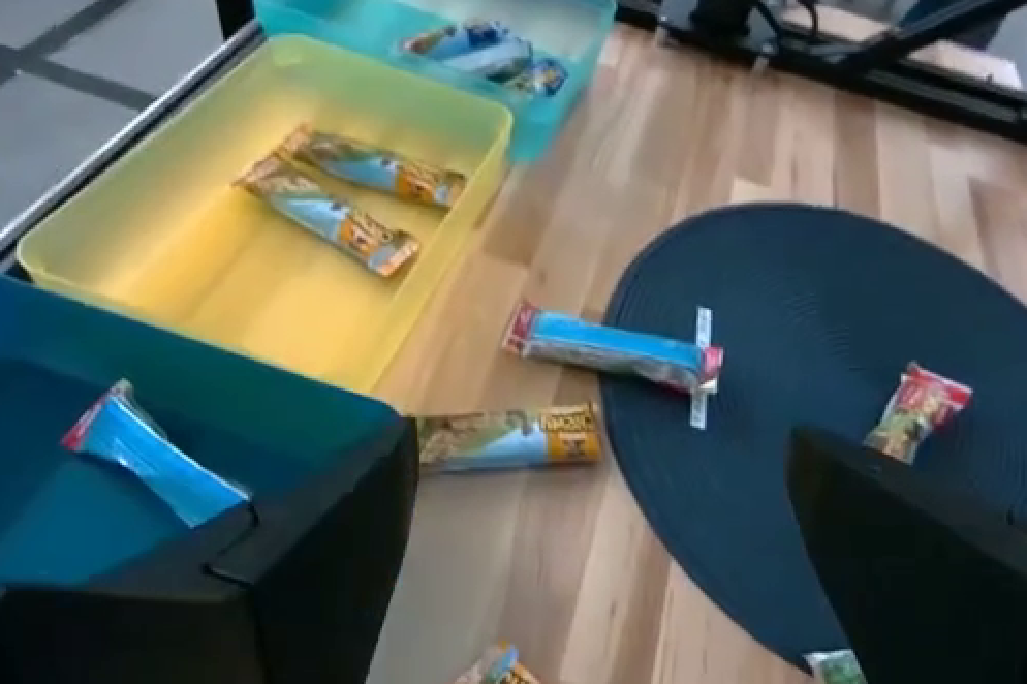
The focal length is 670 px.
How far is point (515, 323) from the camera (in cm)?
43.4
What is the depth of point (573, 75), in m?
0.551
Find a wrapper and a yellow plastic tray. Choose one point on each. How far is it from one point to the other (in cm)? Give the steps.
Wrapper: at (548, 335), depth ~ 41.8 cm
Yellow plastic tray: at (164, 244), depth ~ 42.8 cm
Offset across the image ~ 25.5 cm
Depth offset = 42.8 - 41.8 = 1.0 cm
Straight-line distance = sqrt(offset across the image**2 + depth offset**2) = sqrt(25.5**2 + 1.0**2) = 25.5 cm
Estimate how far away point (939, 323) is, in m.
0.508
